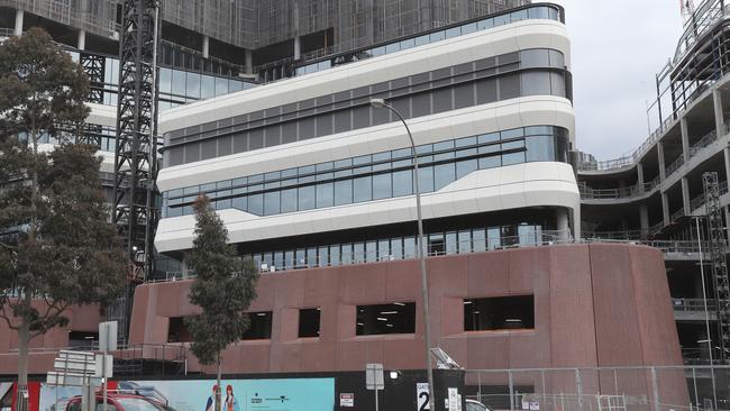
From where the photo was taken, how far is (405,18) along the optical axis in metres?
73.2

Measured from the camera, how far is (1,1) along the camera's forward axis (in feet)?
247

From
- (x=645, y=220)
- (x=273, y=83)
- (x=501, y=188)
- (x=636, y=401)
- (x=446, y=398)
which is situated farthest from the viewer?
(x=645, y=220)

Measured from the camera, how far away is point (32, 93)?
2761 centimetres

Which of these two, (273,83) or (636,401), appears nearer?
(636,401)

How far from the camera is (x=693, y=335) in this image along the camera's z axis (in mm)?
64938

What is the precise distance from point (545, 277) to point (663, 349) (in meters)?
6.45

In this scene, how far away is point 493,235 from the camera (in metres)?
45.4

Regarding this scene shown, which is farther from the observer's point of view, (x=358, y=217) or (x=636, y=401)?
(x=358, y=217)

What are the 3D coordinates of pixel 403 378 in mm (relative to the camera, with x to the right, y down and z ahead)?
(1309, 5861, 26391)

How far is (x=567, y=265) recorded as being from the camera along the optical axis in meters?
38.6

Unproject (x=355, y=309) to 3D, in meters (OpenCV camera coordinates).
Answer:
(-0.55, 6.02, 45.25)

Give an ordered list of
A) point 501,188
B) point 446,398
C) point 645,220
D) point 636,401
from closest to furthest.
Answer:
point 446,398
point 636,401
point 501,188
point 645,220

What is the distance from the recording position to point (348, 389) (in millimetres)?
27109

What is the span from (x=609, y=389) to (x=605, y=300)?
4878 millimetres

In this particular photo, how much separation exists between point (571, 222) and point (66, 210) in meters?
30.5

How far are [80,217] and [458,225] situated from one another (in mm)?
25245

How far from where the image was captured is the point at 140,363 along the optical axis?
4706 cm

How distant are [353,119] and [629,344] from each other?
22661 mm

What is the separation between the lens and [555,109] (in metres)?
44.3

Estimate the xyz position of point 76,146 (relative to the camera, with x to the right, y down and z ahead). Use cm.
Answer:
(-1012, -207, 2744)

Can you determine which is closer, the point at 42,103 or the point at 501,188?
the point at 42,103

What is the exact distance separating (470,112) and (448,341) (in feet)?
45.3
